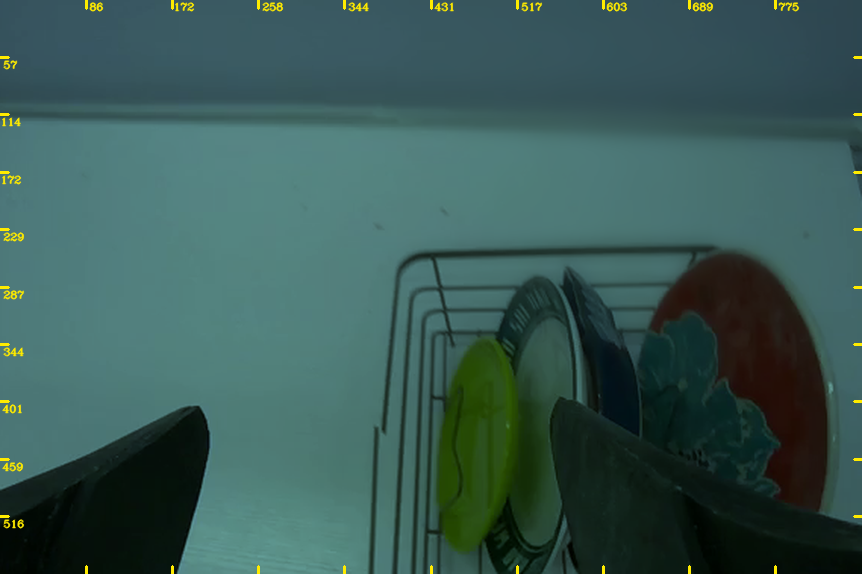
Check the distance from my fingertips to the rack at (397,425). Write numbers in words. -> Three hundred seventy millimetres.
